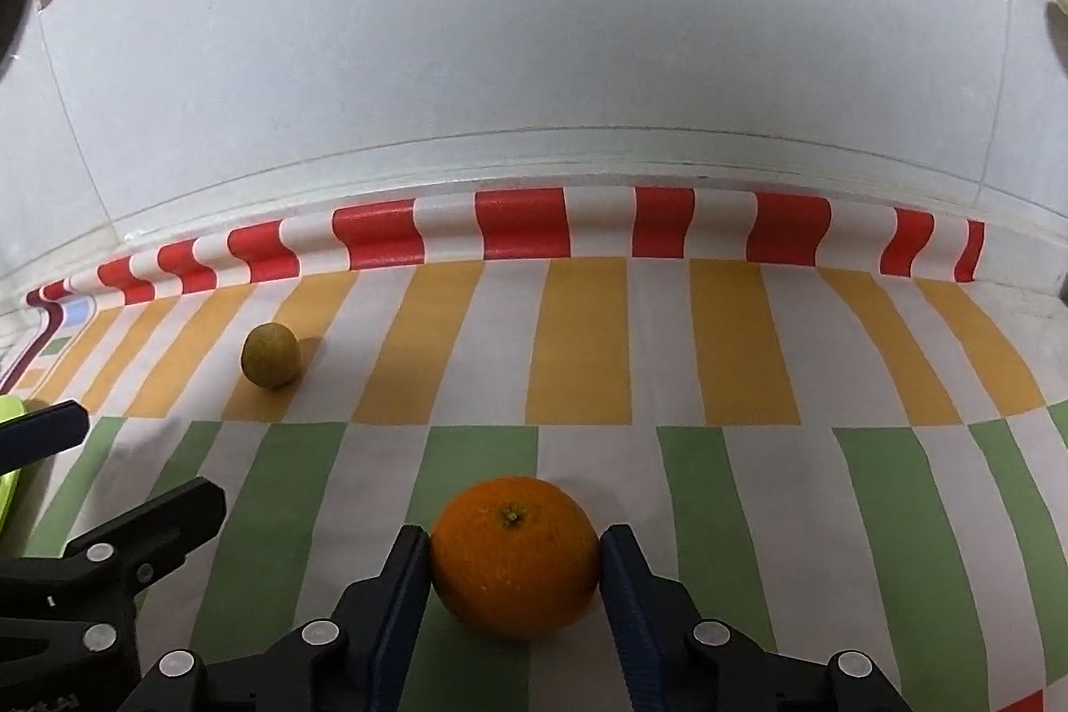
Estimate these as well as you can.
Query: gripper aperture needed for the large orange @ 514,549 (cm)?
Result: 4 cm
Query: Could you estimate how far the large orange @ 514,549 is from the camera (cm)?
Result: 10 cm
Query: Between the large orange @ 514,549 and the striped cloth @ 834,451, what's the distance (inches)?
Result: 5 in
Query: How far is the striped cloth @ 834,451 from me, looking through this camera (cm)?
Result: 15 cm
